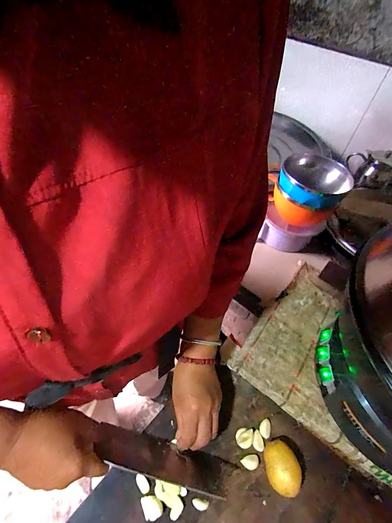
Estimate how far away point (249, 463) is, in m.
0.401
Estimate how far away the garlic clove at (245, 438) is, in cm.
42.2
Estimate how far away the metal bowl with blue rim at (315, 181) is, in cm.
56.1
